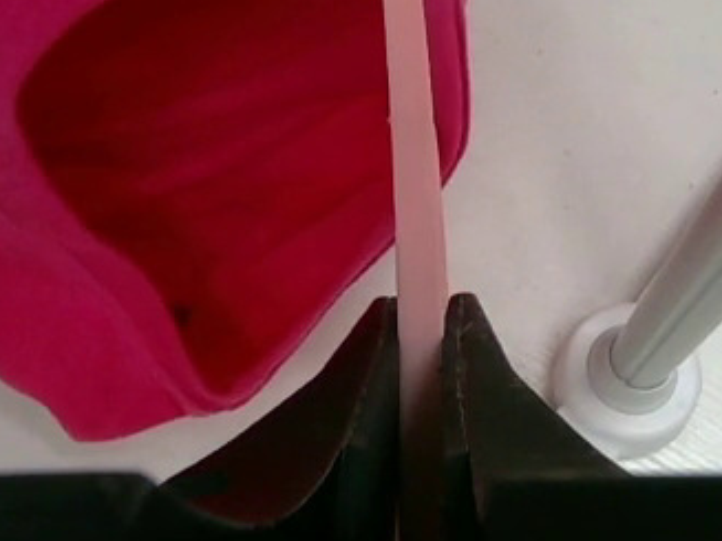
How far is point (491, 140) from point (111, 402)? (in cm) Number only. 20.1
depth of point (20, 411)
(in cm) Number only. 38.1
What's the length of the vector from point (20, 411) to point (500, 281)? (in cm) Number only. 20.7
distance camera point (500, 281)
(in cm) Number only. 38.5
